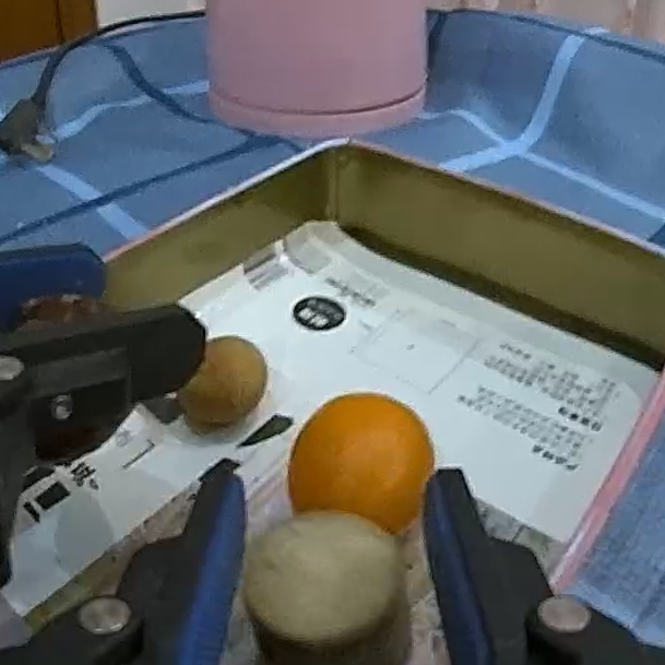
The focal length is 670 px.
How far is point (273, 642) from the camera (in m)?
0.116
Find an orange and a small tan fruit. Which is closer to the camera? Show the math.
Orange: pixel (363, 453), depth ≈ 14.9 cm
Small tan fruit: pixel (224, 390), depth ≈ 18.5 cm
Compare the depths: 14.9 < 18.5
Answer: orange
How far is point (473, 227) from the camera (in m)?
0.236
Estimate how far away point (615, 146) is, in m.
0.337
